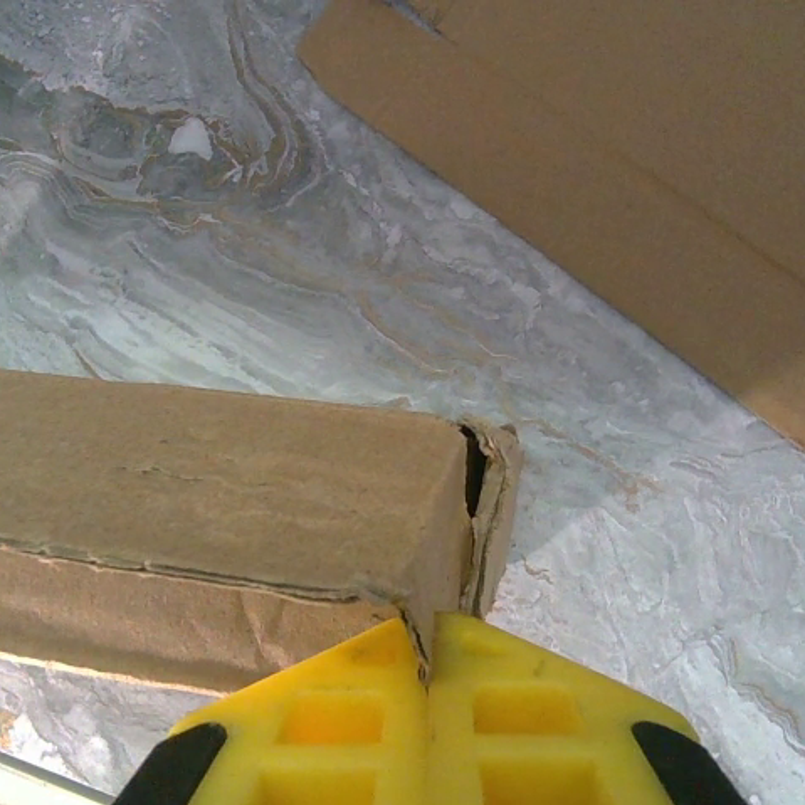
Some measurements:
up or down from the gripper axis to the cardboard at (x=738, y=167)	up
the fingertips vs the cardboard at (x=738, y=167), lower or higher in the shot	lower
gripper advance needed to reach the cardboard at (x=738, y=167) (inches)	8
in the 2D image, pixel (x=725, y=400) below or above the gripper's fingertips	above
